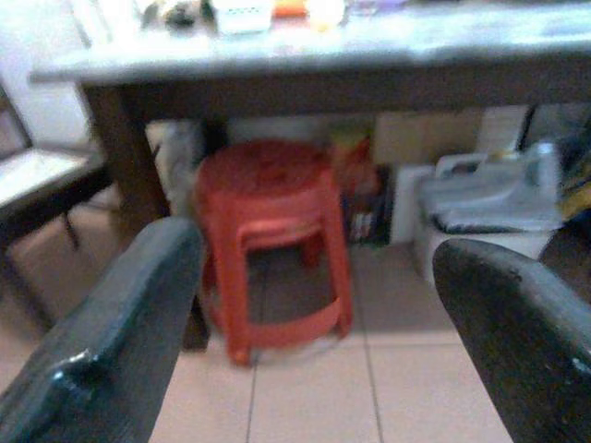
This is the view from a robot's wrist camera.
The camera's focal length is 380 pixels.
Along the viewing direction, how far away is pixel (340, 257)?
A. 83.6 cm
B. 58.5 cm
A
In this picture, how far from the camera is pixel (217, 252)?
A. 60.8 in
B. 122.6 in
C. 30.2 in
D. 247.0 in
C
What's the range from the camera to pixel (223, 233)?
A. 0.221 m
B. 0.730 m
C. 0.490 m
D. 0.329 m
B
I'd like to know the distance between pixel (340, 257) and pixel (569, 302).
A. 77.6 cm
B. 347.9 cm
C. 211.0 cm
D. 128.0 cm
A
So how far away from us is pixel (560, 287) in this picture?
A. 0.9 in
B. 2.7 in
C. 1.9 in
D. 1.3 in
B
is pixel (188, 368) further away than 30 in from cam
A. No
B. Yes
B
